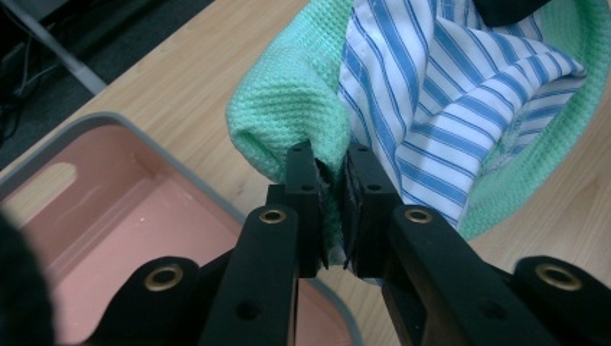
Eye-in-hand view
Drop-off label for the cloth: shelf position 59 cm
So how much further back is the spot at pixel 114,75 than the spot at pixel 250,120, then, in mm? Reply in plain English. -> I'd say 1339 mm.
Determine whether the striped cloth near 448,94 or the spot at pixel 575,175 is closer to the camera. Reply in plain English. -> The striped cloth near 448,94 sits closer.
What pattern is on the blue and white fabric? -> Stripes
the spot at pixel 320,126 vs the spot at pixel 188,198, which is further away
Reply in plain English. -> Probably the spot at pixel 188,198.
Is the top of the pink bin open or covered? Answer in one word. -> Open
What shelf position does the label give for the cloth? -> 59 cm
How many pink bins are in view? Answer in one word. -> One
